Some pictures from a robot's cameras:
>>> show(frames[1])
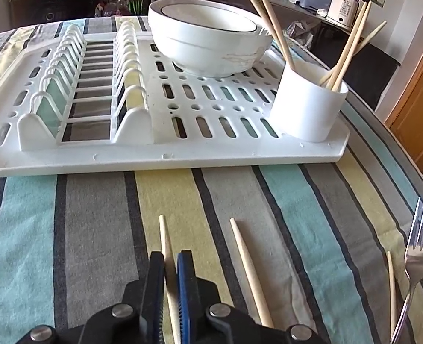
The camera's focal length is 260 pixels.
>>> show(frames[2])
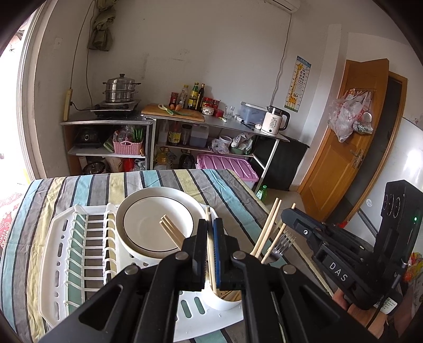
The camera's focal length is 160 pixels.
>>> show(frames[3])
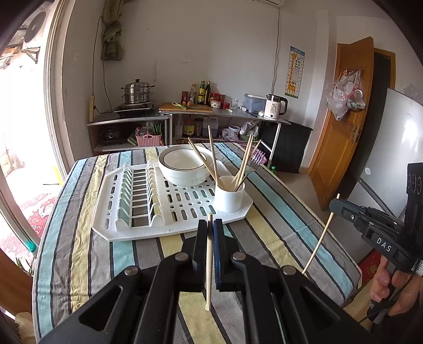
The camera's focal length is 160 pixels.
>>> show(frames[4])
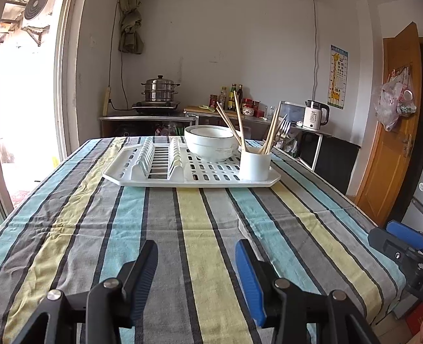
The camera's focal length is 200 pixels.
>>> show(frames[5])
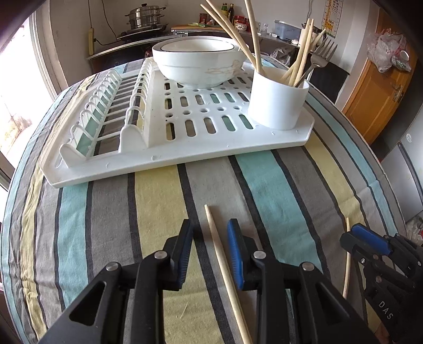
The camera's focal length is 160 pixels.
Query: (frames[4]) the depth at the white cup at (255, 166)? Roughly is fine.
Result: 419 mm
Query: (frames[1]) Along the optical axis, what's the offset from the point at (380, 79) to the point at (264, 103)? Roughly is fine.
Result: -1315 mm
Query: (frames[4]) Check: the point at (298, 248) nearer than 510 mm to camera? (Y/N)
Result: Y
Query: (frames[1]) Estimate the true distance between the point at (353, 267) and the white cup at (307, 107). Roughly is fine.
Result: 144 mm
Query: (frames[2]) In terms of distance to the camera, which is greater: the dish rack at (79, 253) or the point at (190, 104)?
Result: the point at (190, 104)
